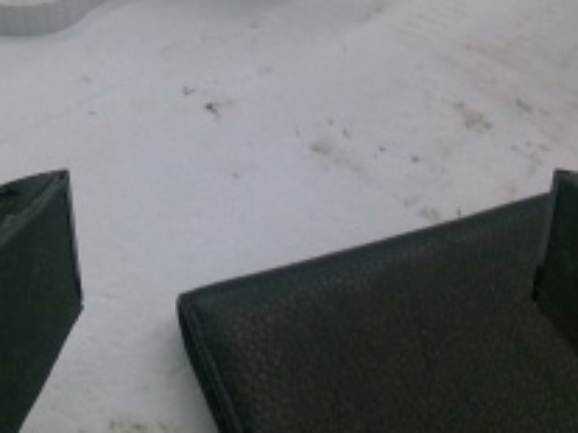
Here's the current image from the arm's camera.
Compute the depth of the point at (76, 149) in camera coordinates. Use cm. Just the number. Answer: 22.9
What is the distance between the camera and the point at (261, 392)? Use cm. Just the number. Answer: 15.0
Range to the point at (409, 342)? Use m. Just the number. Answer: 0.165
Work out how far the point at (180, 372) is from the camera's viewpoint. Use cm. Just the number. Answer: 16.8
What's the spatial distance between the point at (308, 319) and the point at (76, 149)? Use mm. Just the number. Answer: 121
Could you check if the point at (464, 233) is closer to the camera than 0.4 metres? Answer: Yep
